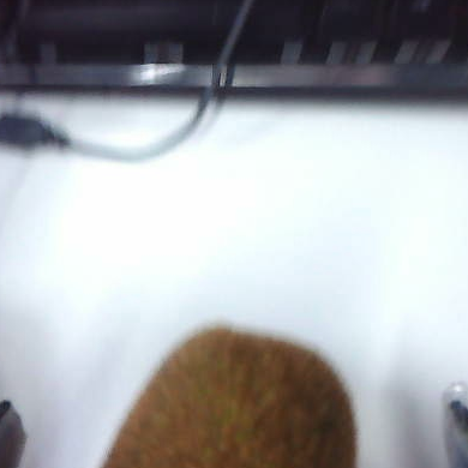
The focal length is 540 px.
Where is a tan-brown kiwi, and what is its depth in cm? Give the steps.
Pixel: (241, 408)
Opposite edges: (135, 407), (351, 407)
Size in the image = 351 − 135 = 216 px
Real size ≈ 4.3 cm
Distance = focal length × real size / size in the image = 540 × 4.3 / 216 = 10.8 cm
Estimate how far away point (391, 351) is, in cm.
15.3
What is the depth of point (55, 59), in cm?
21.6
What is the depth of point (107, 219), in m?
0.195
